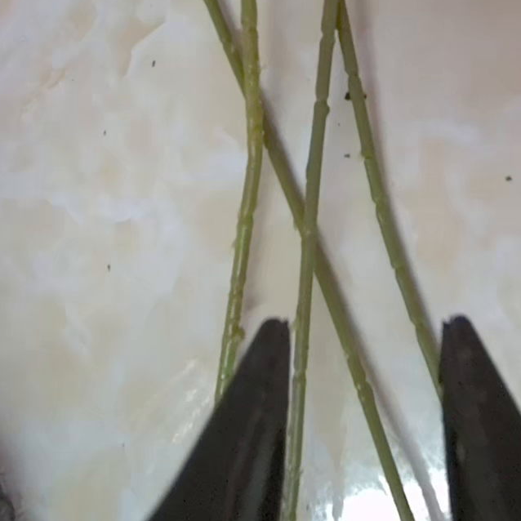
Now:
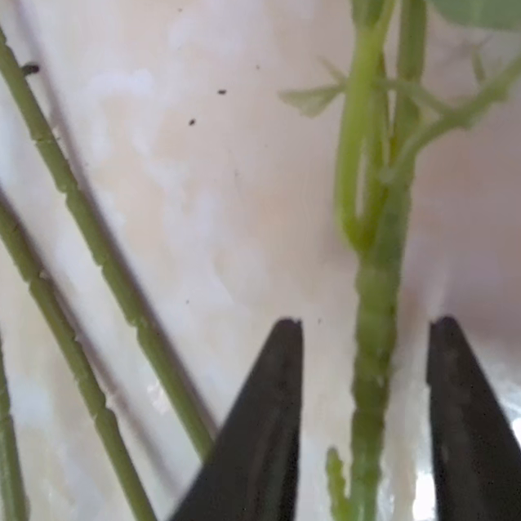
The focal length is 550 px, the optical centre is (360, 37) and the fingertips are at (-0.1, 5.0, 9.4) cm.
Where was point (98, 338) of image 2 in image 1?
[365, 325]
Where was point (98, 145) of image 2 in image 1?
[409, 173]
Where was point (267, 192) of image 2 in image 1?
out of view
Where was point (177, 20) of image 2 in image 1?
[515, 99]
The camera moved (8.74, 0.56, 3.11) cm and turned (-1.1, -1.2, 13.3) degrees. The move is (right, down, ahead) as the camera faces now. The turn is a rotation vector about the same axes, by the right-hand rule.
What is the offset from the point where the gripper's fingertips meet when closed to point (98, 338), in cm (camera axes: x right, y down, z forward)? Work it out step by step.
Same point in image 1: (365, 325)
Lens distortion: small
Corrected for the turn = (365, 325) rotated by (1.1, 1.2, -13.3) degrees = (441, 302)
Shift in x = 441 - 98 = 343 px
Pixels from centre = 441 - 360 = 81 px
Depth = (focal length * move right - pixels from centre * move ahead) / shift = (550 * 8.74 - 81 * 3.11) / 343 = (4807 - 251.91) / 343 = 4555.09 / 343 = 13.3 cm
Right of the camera ≈ -6.4 cm
Down from the camera ≈ 6.8 cm
From the fingertips = (right, down, depth) - fingertips = (-6.4, 6.8, 13.3) - (-0.1, 5.0, 9.4) = (-6.3, 1.8, 3.9) cm
Between the fingers? no
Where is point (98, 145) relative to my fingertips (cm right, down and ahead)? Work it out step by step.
Same point in image 1: (409, 173)
Lens distortion: small
Corrected for the turn = (409, 173) rotated by (1.1, 1.2, -13.3) degrees = (449, 146)
Shift in x = 449 - 98 = 351 px
Pixels from centre = 449 - 360 = 89 px
Depth = (focal length * move right - pixels from centre * move ahead) / shift = (550 * 8.74 - 89 * 3.11) / 351 = (4807 - 276.79) / 351 = 4530.21 / 351 = 12.9 cm
Right of the camera = (x - centre x) * depth / focal length = (98 - 360) * 12.9 / 550 = -6.1 cm
Down from the camera = (y - centre y) * depth / focal length = (145 - 37) * 12.9 / 550 = 2.5 cm
From the fingertips = (right, down, depth) - fingertips = (-6.1, 2.5, 12.9) - (-0.1, 5.0, 9.4) = (-6.0, -2.5, 3.5) cm
Between the fingers? no
